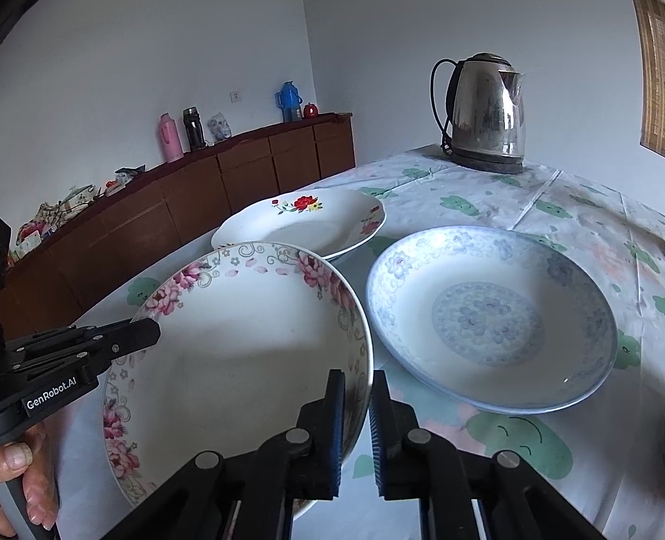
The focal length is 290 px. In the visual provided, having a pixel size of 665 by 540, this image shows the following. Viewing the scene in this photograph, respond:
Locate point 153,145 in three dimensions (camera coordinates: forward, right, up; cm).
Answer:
(167.3, -127.7, 91.9)

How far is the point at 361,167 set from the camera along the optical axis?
0.531 m

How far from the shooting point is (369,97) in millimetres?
2025

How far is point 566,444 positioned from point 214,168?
195.6cm

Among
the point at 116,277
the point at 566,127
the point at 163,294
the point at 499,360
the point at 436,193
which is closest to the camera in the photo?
the point at 499,360

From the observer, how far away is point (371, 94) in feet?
6.544

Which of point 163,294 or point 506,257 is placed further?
point 506,257

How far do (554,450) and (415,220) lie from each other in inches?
10.59

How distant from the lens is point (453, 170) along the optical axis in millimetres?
484

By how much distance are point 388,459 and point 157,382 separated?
0.158 meters

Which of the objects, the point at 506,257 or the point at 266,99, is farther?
the point at 266,99

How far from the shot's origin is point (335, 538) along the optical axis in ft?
0.286

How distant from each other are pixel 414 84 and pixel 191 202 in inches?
65.71

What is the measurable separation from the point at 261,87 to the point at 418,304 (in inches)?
99.31

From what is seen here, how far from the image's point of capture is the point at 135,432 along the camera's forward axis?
4.87 inches

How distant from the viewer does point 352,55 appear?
6.203ft

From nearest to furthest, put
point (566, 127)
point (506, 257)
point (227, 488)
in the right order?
1. point (227, 488)
2. point (506, 257)
3. point (566, 127)

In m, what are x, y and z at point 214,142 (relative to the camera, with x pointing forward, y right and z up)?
(1.976, -0.912, 0.994)

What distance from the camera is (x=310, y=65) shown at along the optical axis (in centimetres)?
222.7

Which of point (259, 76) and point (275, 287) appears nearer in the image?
point (275, 287)

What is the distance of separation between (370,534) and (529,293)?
199mm

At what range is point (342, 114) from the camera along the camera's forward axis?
2220 mm

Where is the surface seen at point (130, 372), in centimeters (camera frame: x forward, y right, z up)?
(15.0, -13.4, -6.2)
